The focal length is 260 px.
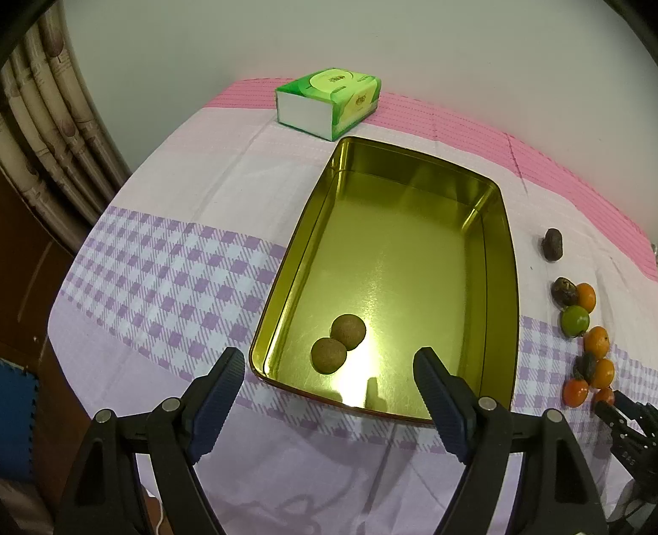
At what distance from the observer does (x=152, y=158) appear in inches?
11.95

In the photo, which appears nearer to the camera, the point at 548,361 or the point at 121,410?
the point at 121,410

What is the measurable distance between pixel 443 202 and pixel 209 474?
0.339 metres

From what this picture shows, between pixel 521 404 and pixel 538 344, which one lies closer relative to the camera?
pixel 521 404

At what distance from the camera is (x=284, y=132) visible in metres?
0.321

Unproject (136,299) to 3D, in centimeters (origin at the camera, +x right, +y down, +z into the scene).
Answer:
(-18.3, 2.8, 19.9)

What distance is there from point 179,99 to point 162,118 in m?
0.113

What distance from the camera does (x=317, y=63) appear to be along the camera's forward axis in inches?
15.35

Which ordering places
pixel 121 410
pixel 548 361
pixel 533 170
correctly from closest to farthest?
pixel 121 410 → pixel 548 361 → pixel 533 170

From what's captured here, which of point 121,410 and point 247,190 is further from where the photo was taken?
point 247,190

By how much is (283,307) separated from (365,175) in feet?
0.555

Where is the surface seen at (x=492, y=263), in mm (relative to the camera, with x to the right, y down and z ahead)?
(160, -5, 221)

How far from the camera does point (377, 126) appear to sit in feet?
1.122

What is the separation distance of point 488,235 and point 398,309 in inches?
5.33

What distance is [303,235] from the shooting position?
0.646 ft

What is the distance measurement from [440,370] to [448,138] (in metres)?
0.380

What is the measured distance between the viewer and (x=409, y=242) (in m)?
0.236

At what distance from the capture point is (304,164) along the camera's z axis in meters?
0.286

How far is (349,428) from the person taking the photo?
161 millimetres

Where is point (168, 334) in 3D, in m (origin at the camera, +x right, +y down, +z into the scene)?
(-0.136, 0.055, 0.186)

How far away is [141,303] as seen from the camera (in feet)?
0.650

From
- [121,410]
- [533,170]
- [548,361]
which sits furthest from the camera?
[533,170]

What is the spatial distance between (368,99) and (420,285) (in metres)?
0.278
